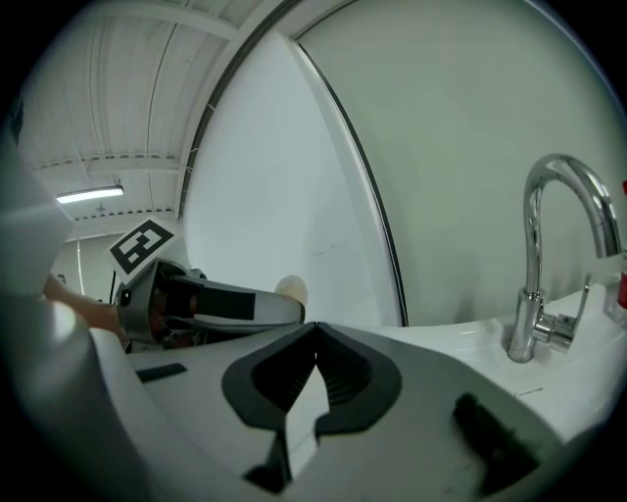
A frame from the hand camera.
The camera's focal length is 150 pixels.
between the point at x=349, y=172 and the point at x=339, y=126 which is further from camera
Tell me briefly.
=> I think the point at x=339, y=126.
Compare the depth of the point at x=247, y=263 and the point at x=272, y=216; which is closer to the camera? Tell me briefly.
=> It's the point at x=272, y=216.
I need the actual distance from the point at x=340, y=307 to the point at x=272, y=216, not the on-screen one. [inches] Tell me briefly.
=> I get 13.7 inches.
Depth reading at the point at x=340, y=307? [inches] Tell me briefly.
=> The camera is 13.8 inches from the point at x=340, y=307.
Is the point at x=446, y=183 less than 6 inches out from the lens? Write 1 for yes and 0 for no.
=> 0
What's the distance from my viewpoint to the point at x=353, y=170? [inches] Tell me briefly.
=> Approximately 13.9 inches.
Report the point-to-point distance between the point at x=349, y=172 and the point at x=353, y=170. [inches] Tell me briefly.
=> Around 1.5 inches.
